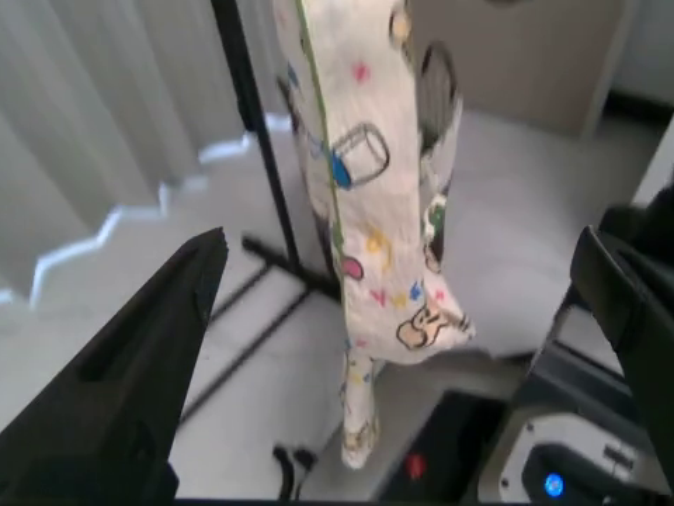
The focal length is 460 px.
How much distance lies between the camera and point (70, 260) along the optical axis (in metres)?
1.34

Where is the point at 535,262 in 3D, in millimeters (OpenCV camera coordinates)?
(525, 25, 1172)

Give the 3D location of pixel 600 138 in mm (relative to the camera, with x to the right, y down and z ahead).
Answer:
(894, -388, 1491)

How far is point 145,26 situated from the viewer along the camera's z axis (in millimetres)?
1198

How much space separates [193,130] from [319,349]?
0.86m

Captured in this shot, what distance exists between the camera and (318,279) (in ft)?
3.82

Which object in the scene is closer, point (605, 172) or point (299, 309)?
point (299, 309)

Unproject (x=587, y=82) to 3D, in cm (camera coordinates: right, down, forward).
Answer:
(78.5, -53.4, 137.6)

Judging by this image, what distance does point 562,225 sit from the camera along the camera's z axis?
124.9 cm

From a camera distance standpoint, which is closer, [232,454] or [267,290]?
[232,454]

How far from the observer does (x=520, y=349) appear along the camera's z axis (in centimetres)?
101.5

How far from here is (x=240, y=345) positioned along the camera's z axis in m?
1.09

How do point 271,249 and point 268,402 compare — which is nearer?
point 268,402

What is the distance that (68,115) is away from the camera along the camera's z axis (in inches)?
46.50

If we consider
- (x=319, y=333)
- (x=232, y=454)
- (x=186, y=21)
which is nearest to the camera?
(x=232, y=454)

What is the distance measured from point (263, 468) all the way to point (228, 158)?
3.471 ft

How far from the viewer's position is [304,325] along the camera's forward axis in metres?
1.11

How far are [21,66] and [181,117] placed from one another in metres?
0.42

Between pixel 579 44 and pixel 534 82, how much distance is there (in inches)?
6.74

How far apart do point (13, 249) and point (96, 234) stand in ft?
0.68

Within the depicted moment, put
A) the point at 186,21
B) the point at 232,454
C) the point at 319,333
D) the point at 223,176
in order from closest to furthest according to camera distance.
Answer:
the point at 232,454 → the point at 319,333 → the point at 186,21 → the point at 223,176

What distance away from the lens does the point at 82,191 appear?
1294 millimetres

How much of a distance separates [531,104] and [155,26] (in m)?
1.18
